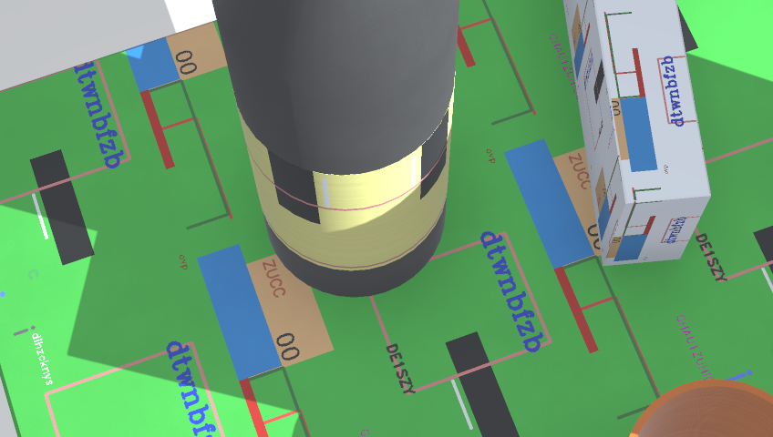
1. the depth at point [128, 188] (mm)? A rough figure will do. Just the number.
773
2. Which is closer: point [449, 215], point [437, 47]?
point [437, 47]
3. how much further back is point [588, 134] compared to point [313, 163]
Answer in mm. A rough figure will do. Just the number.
163
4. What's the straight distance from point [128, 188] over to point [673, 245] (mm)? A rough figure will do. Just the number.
265
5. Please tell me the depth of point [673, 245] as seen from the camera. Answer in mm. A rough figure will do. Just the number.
736
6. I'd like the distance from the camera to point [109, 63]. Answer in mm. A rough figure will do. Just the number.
798
